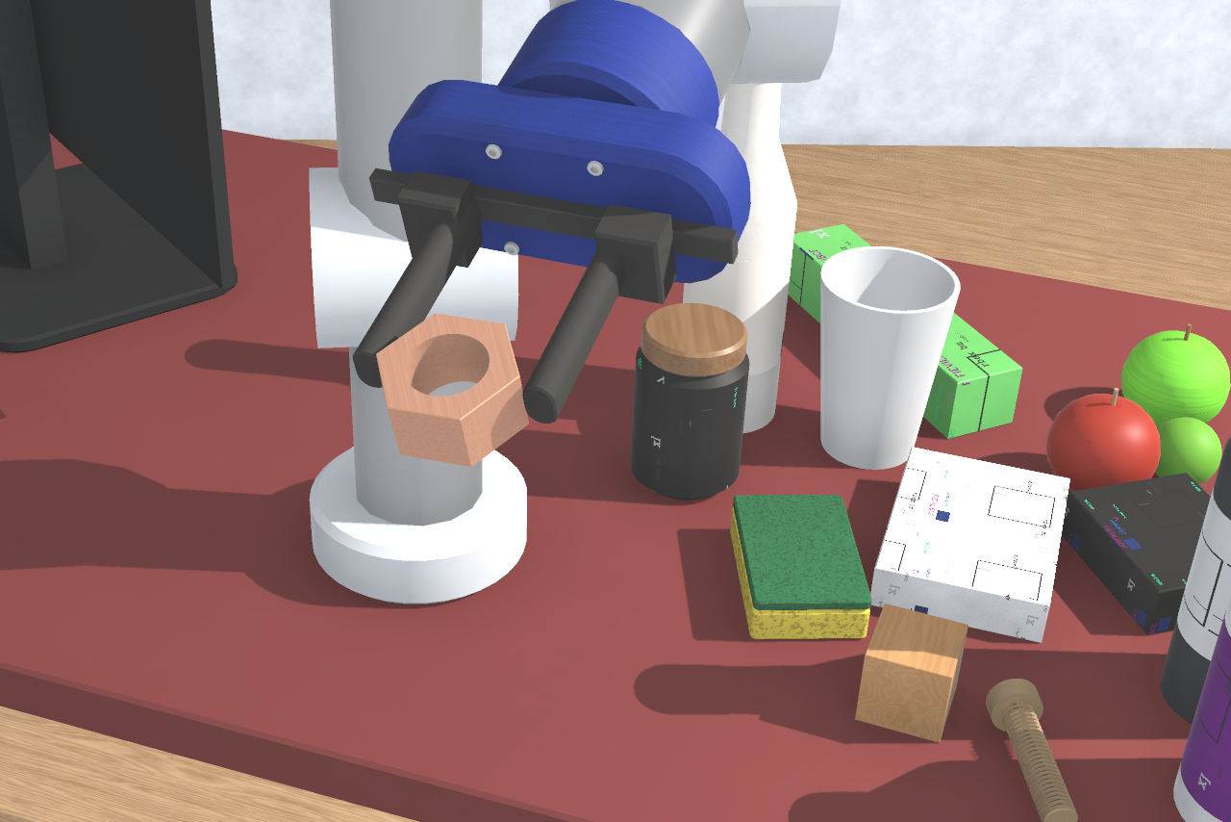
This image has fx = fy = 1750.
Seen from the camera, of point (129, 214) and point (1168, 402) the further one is point (129, 214).
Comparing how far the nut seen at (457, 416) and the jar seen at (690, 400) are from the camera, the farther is the jar.
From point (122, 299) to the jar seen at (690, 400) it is 0.40 meters.
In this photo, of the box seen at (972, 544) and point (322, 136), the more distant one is point (322, 136).
